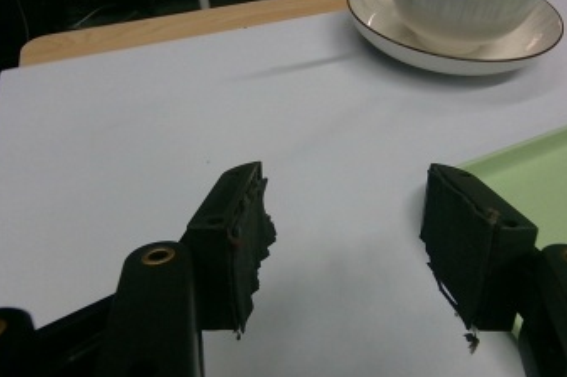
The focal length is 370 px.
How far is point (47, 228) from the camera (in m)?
0.20
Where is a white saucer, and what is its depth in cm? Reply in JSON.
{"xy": [542, 39], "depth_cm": 29.4}
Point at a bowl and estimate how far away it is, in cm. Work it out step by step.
Location: (458, 12)
Edge pixels: (399, 15), (527, 15)
Size in pixels = 527 - 399 = 128 px
Real size ≈ 9.1 cm
Distance = focal length * real size / size in pixels = 370 * 9.1 / 128 = 26.3 cm
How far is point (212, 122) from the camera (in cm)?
25.5
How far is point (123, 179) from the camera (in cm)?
21.9
